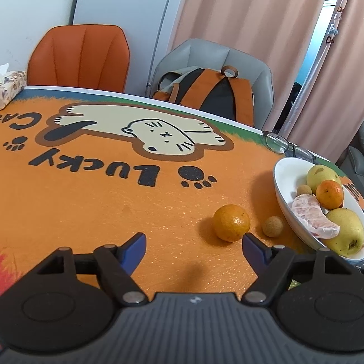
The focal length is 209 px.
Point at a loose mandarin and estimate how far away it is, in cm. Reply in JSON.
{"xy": [230, 223], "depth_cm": 20.0}
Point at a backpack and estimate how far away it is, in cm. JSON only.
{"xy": [210, 92], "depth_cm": 65.5}
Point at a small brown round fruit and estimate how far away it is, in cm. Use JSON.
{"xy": [272, 226], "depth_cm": 22.7}
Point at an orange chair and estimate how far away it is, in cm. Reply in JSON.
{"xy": [80, 57], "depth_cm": 70.6}
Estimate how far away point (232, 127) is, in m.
0.44
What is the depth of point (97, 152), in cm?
26.2
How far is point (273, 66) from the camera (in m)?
1.26
